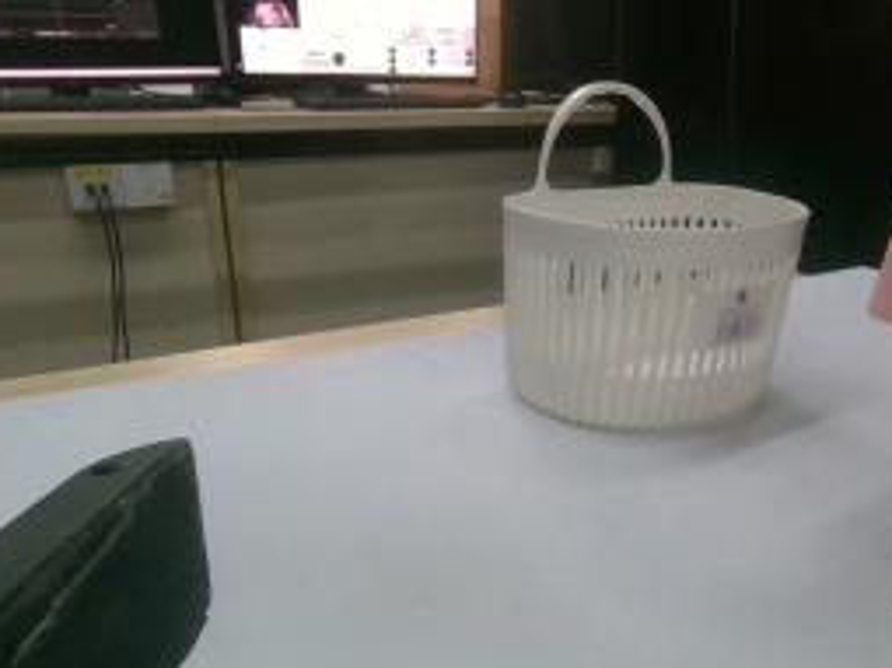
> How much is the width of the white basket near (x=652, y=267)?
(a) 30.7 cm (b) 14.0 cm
(b)
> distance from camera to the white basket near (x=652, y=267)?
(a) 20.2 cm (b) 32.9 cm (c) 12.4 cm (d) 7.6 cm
(b)
